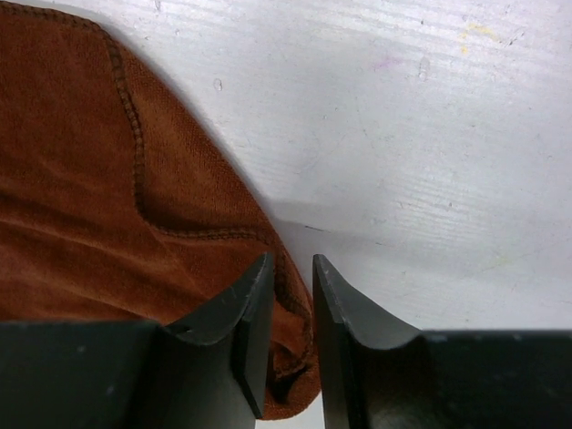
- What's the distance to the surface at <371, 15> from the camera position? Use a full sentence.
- Seen from the camera, the surface at <371, 15> lies at a depth of 14.4 cm.
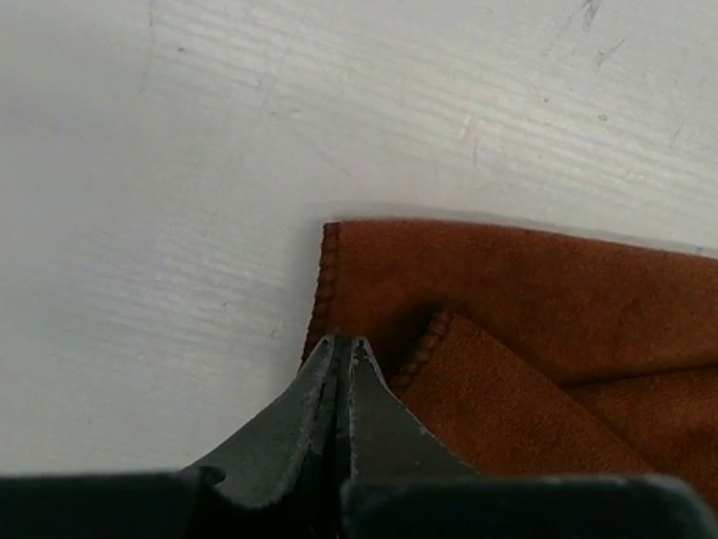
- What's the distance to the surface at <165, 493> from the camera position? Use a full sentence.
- Seen from the camera, the surface at <165, 493> lies at a depth of 3.4 cm.
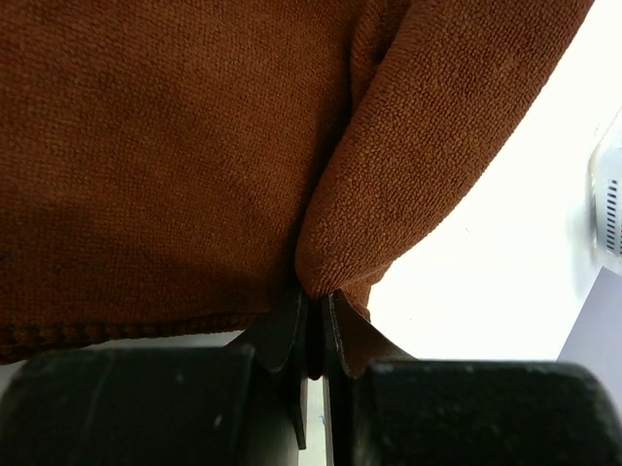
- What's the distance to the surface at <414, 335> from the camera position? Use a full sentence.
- Seen from the camera, the surface at <414, 335> lies at a depth of 24.0 cm.
